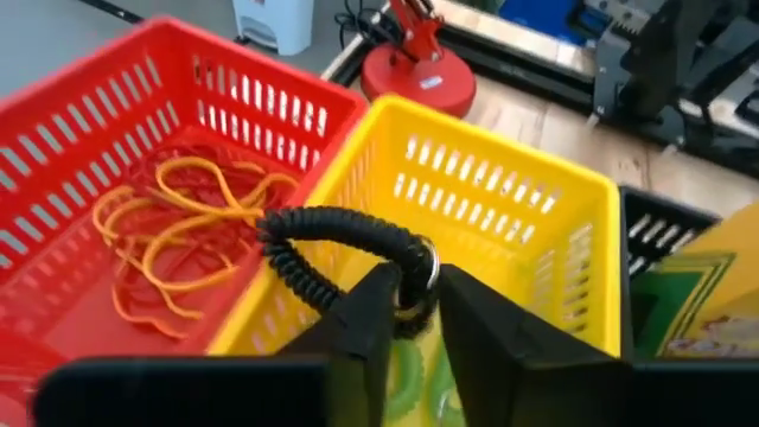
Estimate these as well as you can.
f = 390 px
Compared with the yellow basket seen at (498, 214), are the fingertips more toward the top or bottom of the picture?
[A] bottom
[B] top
A

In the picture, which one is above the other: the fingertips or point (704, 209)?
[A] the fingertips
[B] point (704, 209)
B

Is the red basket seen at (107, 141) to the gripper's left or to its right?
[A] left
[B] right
A

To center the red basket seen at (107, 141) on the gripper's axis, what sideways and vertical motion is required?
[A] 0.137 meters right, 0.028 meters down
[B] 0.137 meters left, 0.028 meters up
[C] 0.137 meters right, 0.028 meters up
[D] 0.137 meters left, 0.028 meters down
B

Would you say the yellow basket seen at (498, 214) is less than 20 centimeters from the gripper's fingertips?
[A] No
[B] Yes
B

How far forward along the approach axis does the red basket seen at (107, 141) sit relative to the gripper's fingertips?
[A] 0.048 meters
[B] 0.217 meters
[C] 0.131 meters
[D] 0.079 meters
D

